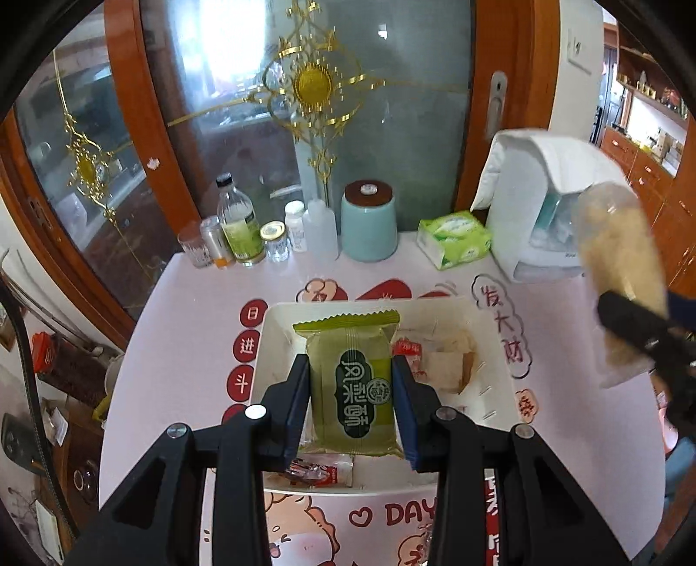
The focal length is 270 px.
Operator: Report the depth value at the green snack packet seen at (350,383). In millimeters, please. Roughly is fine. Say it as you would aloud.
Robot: one hundred seven millimetres
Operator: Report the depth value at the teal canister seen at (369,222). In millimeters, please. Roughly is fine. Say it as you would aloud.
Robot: four hundred fifty-nine millimetres
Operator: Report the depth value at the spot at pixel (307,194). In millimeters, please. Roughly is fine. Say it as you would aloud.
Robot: five hundred forty millimetres
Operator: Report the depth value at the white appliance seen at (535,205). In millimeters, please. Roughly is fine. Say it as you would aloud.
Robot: three hundred thirty-one millimetres
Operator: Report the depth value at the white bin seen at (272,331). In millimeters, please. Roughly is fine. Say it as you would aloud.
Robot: three hundred sixty-seven millimetres
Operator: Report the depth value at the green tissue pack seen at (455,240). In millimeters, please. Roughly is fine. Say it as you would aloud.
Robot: four hundred sixty-nine millimetres
